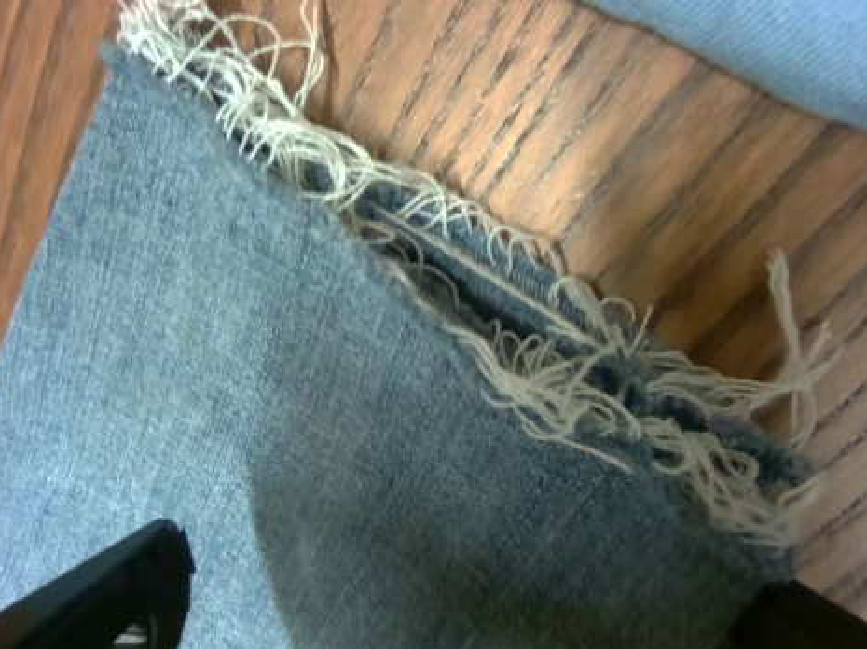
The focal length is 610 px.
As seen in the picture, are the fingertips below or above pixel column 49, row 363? Below
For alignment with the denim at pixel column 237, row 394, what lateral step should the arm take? 0.034 meters left
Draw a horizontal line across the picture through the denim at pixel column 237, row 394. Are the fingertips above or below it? Below
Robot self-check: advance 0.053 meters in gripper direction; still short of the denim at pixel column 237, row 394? No
